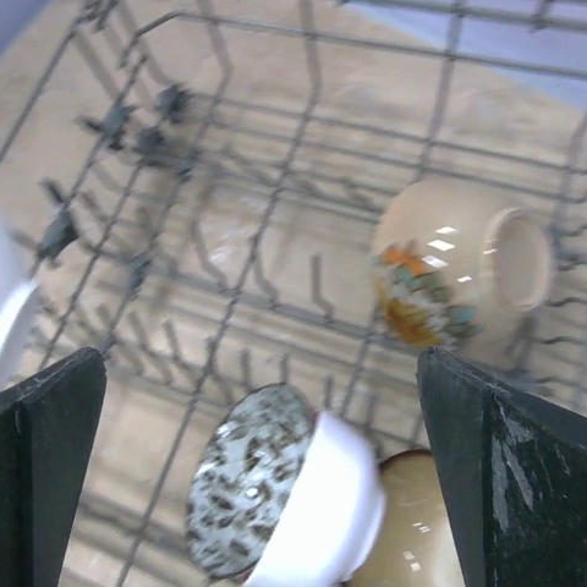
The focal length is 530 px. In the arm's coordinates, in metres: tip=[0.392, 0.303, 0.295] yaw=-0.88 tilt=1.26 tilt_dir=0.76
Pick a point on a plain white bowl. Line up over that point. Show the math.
Plain white bowl: pixel (327, 531)
Where the gripper would land: (323, 426)
Offset right in the picture ≈ 0.001 m
Offset up in the picture ≈ -0.052 m
Picture right, in the arm's axes = (cos(yaw), sin(yaw)) = (cos(-0.88), sin(-0.88)) = (0.637, -0.771)
Picture up, in the arm's axes = (-sin(yaw), cos(yaw)) = (0.771, 0.637)
Move = offset right × picture right + offset up × picture up = 0.001 × (0.637, -0.771) + (-0.052) × (0.771, 0.637) = (-0.039, -0.034) m
Target = tip + move = (0.392, 0.303) + (-0.039, -0.034) = (0.353, 0.269) m
Length of the move = √((-0.039)² + (-0.034)²) = 0.052 m
Lined up to begin with (within 0.02 m)? 0.052 ≥ 0.02, so no
